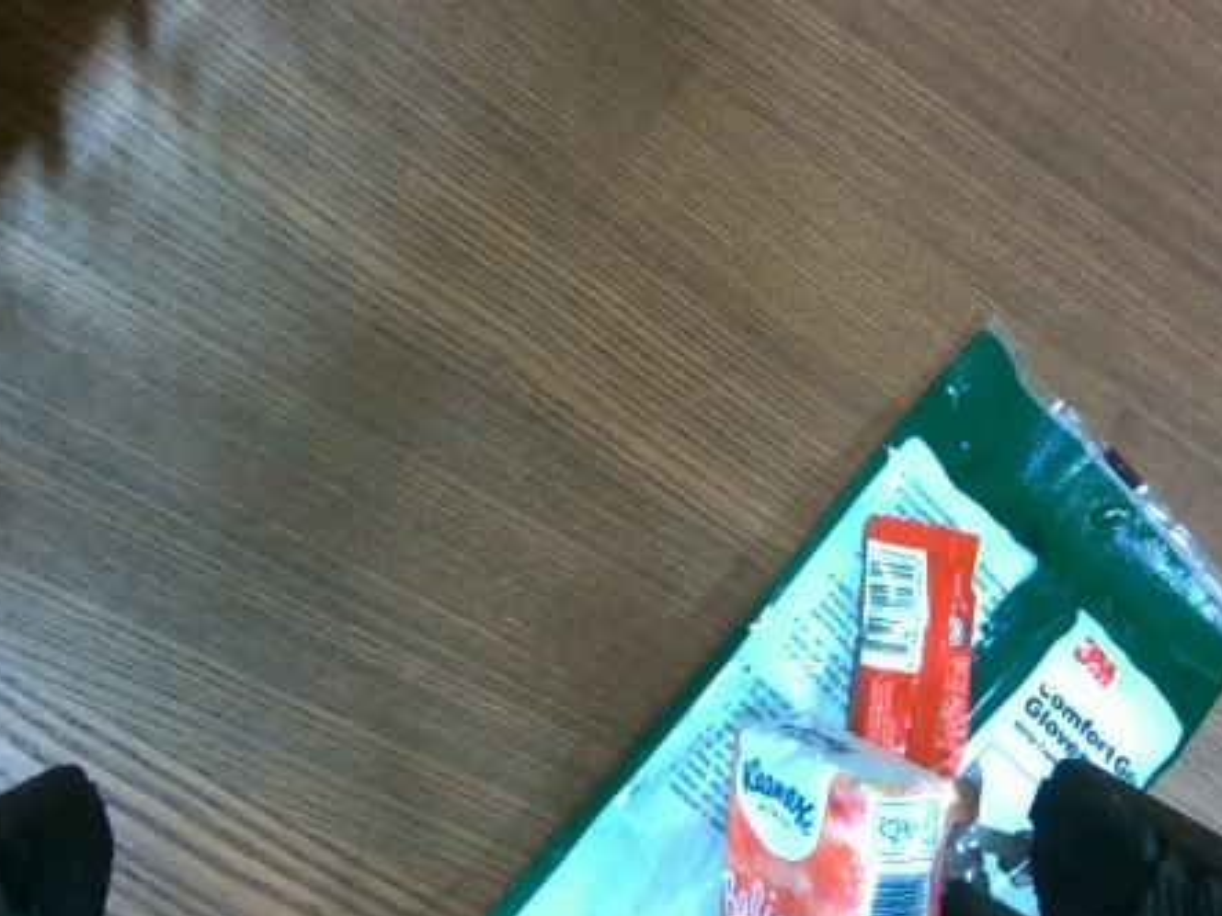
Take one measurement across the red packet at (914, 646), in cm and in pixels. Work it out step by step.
Physical size ~ 2.8 cm
Edges: (862, 642), (969, 651)
Size in the image = sqrt((969 - 862)**2 + (651 - 642)**2) = 107 px
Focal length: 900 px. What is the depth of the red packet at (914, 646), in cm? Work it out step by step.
Depth = focal length * physical size / size in the image = 900 * 2.8 / 107 = 23.6 cm
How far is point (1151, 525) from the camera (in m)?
0.267
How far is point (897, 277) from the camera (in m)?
0.252
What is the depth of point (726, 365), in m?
0.242
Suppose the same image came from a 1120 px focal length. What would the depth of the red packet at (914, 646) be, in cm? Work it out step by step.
Depth = focal length * physical size / size in the image = 1120 * 2.8 / 107 = 29.3 cm
